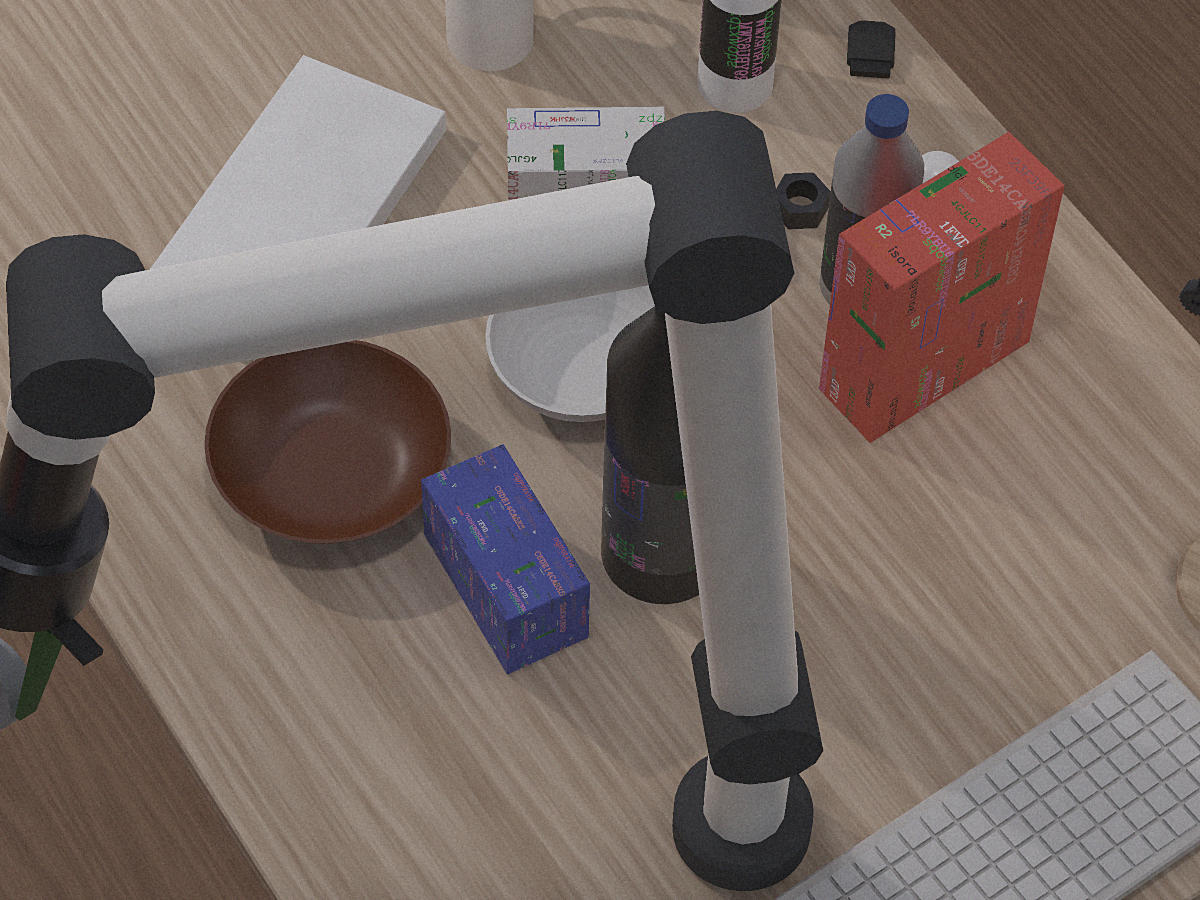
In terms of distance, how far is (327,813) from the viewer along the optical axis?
6.941 feet

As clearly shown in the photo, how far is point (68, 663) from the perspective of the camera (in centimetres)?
320.7

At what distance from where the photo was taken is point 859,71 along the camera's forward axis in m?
2.47

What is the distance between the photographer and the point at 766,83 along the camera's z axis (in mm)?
2444

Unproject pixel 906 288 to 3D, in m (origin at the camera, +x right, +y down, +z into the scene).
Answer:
(0.209, -0.110, 2.140)

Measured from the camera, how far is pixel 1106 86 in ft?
11.98

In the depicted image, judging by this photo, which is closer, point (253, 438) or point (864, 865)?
point (864, 865)

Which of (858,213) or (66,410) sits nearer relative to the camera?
(66,410)

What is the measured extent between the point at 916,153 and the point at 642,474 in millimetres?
341

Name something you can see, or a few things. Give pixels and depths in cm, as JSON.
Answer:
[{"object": "nut", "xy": [806, 190], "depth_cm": 240.5}]

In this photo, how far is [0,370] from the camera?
2.31 metres

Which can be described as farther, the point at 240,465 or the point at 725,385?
the point at 240,465

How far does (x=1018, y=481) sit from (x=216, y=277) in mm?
879

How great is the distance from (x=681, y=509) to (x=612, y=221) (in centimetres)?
61.0

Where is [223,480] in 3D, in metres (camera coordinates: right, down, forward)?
(-0.267, 0.022, 2.224)

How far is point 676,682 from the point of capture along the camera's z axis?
2176mm

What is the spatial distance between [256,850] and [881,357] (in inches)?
21.72

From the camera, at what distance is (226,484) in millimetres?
2224
